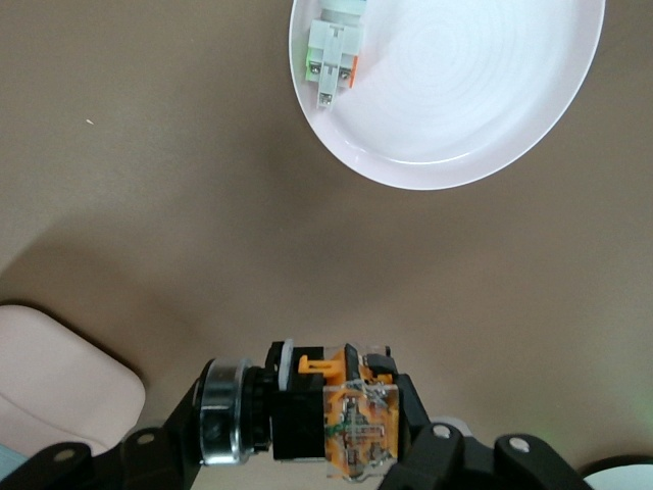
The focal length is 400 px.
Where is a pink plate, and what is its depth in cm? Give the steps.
Position in the image: (491, 123)
Edge pixels: (297, 95), (574, 95)
Span in pixels = 574 − 297 = 277 px
Actual span ≈ 17.9 cm
Depth = focal length × actual span / span in pixels = 400 × 17.9 / 277 = 25.8 cm
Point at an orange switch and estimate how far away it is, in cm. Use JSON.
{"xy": [351, 423], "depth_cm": 12.4}
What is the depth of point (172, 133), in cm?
30.1
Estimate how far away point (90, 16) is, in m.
0.260
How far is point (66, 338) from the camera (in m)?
0.412
